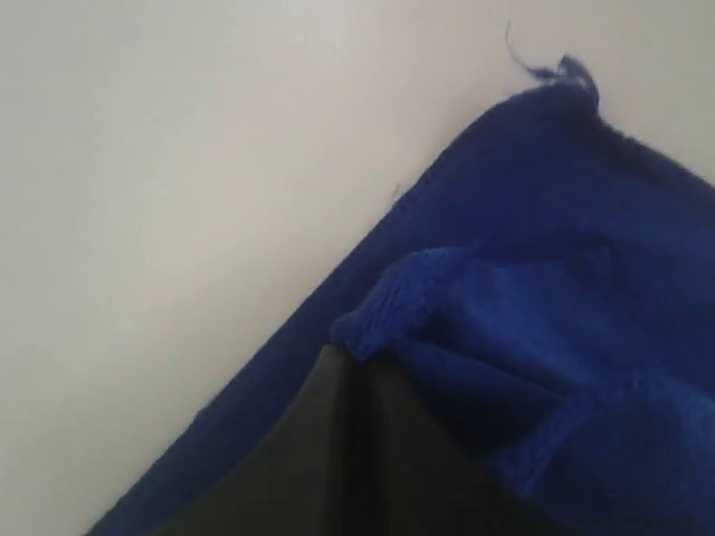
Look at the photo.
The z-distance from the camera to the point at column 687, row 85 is 22 centimetres.
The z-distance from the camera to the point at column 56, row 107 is 21 centimetres.
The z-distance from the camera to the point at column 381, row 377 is 10 centimetres.
